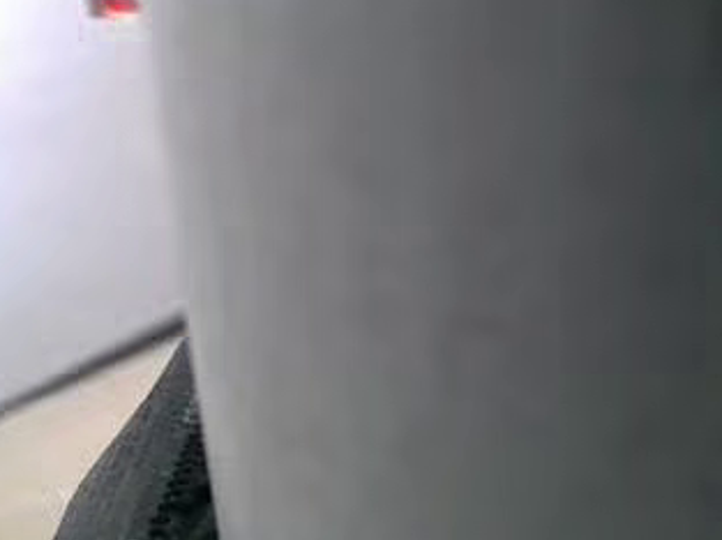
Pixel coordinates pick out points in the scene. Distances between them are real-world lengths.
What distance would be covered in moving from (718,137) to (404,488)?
0.087 ft

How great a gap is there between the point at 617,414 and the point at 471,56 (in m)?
0.020

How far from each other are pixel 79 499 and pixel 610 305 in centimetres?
4.6

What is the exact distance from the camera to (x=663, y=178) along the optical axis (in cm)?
4.2

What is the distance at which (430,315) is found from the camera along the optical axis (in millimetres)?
49

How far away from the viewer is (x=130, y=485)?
0.229 feet

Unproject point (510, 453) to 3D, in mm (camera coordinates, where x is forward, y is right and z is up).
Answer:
(51, 8, -10)

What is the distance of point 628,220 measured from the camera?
4.3cm

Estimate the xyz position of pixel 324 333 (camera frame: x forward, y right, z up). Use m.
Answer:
(0.053, -0.002, -0.003)

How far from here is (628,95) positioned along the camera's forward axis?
0.041 metres

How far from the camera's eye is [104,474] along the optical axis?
7.4cm

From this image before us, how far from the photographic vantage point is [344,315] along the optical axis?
5.2 cm

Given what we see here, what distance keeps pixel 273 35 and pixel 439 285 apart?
15 mm

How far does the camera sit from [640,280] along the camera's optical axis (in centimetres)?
4.5

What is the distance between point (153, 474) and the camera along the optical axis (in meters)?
0.070

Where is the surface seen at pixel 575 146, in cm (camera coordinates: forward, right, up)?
(4.2, 1.0, 0.6)

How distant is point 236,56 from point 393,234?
0.51 inches
